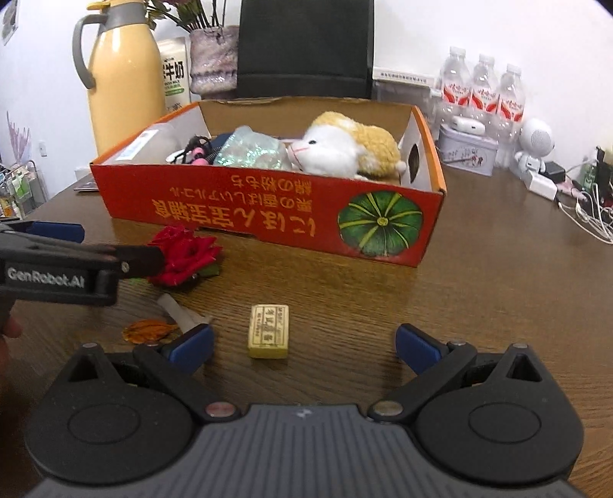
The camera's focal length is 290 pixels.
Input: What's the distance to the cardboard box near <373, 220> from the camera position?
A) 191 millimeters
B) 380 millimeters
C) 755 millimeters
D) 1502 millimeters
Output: A
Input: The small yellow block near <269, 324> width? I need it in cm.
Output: 2.1 centimeters.
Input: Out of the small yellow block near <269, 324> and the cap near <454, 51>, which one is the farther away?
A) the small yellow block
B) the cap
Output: B
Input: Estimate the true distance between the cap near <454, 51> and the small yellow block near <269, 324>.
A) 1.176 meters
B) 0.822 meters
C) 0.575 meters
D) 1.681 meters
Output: C
